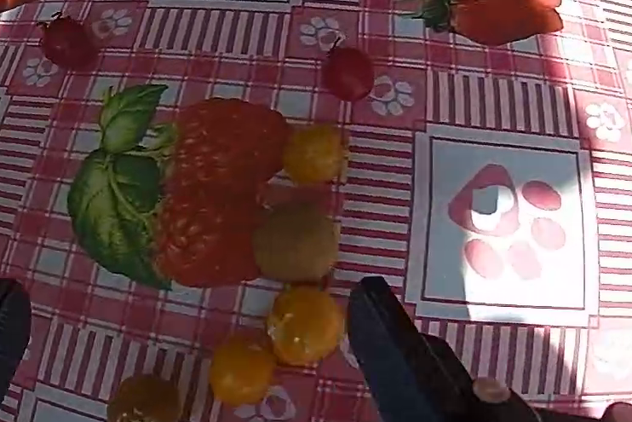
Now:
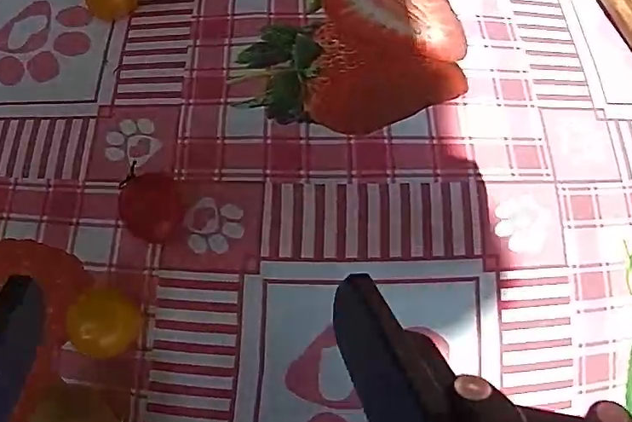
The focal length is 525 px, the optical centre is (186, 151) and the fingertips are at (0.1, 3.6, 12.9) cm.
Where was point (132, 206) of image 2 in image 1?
[335, 72]
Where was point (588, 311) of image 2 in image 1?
out of view
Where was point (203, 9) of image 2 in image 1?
out of view
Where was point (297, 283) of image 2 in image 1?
[454, 141]
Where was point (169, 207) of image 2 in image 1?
[365, 73]
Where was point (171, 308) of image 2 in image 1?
[360, 152]
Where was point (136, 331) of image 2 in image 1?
[338, 165]
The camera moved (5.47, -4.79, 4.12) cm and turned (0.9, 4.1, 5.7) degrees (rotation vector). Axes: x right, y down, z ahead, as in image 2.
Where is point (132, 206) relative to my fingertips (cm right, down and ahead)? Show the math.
Same point in image 1: (335, 72)
Lens distortion: small
Without the rotation = (335, 72) rotated by (-0.9, -4.1, -5.7) degrees = (287, 69)
Disparity in x = 287 - 132 = 155 px
Pixels from centre = 287 - 186 = 101 px
Depth = (focal length * move right - pixels from centre * move ahead) / disparity = (525 * 5.47 - 101 * 4.12) / 155 = (2871.75 - 416.12) / 155 = 2455.63 / 155 = 15.8 cm
Right of the camera = (x - centre x) * depth / focal length = (132 - 186) * 15.8 / 525 = -1.6 cm
Down from the camera = (y - centre y) * depth / focal length = (206 - 151) * 15.8 / 525 = 1.7 cm
From the fingertips = (right, down, depth) - fingertips = (-1.6, 1.7, 15.8) - (0.1, 3.6, 12.9) = (-1.7, -1.9, 2.9) cm
Would the fingertips close on that exact spot? no
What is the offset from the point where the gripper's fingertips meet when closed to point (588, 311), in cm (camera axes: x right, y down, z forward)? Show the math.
Same point in image 1: out of view, so can't triangulate
Depth by eye ≈ 11.8 cm
Right of the camera ≈ 12.1 cm
Down from the camera ≈ 4.8 cm
From the fingertips = (right, down, depth) - fingertips = (12.1, 4.8, 11.8) - (0.1, 3.6, 12.9) = (12.0, 1.2, -1.1) cm
Would the fingertips close on that exact spot? no
